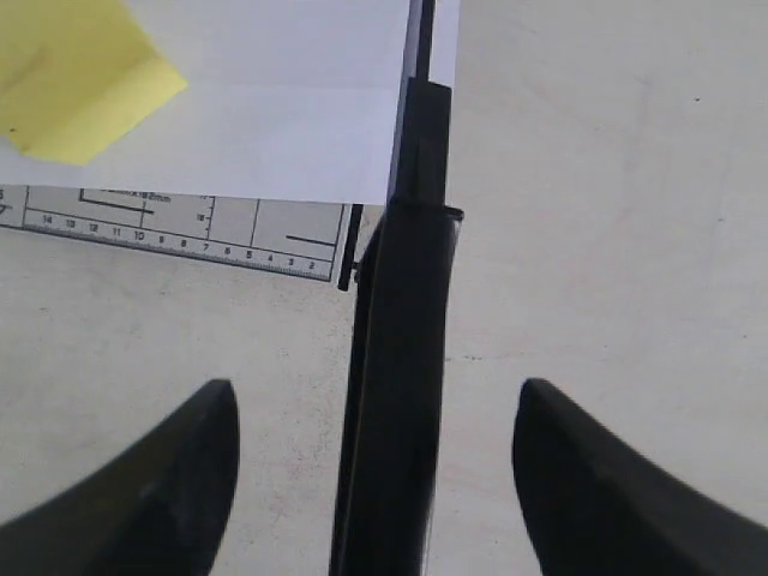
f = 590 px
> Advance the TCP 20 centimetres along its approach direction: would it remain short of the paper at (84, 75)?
no
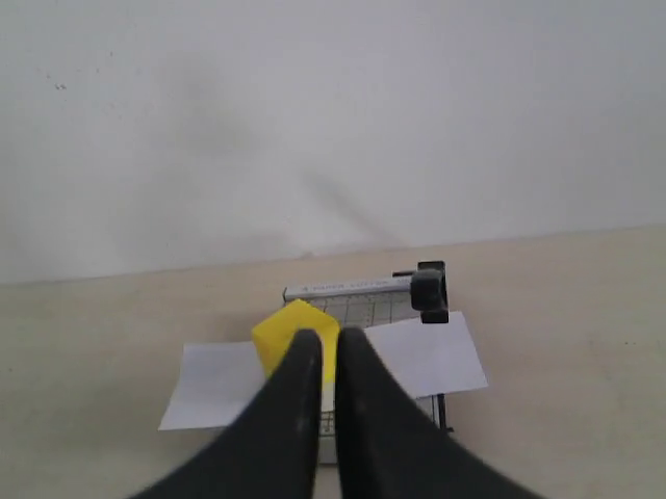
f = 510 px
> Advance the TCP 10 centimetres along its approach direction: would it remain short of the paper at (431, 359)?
yes
